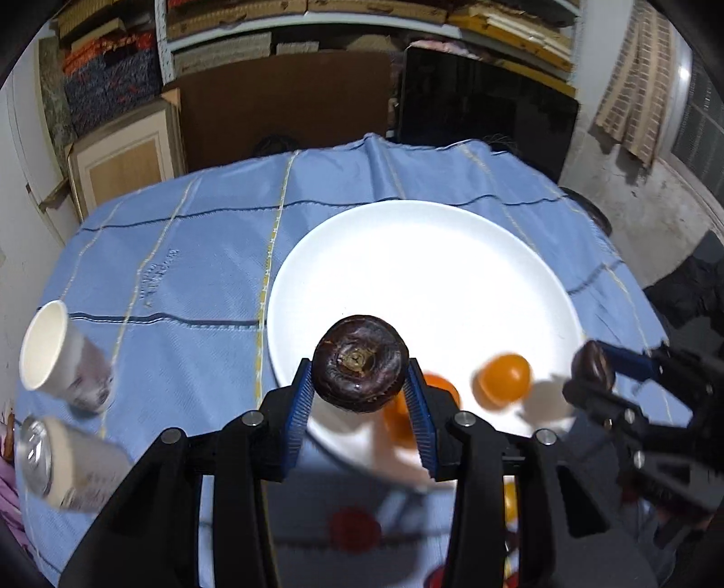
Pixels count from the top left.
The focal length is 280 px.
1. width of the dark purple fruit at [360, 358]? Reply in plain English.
The breadth of the dark purple fruit at [360, 358] is about 3.9 cm.
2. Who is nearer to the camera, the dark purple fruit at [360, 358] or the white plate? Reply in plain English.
From the camera's viewpoint, the closer of the dark purple fruit at [360, 358] and the white plate is the dark purple fruit.
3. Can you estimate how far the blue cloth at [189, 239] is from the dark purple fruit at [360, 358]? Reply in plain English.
Taking depth into account, the dark purple fruit at [360, 358] and the blue cloth at [189, 239] are 27.1 cm apart.
